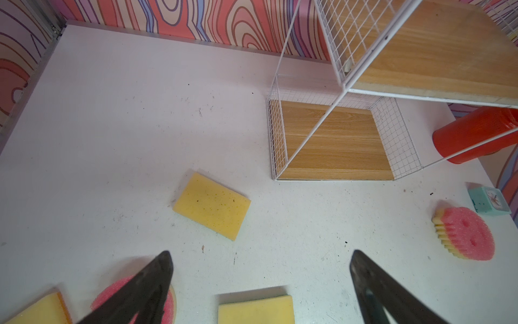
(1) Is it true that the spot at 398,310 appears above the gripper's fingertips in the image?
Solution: No.
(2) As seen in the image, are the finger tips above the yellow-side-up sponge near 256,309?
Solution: Yes.
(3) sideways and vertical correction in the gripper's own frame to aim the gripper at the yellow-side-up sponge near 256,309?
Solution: Left by 0.2 in and down by 8.6 in.
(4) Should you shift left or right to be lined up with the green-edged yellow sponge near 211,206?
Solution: Left.
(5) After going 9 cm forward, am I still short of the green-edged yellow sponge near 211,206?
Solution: Yes.
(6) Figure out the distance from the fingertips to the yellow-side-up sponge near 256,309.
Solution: About 9.2 in.
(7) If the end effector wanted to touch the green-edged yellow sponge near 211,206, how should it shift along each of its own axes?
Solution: Left by 3.2 in, down by 4.7 in and forward by 7.1 in.
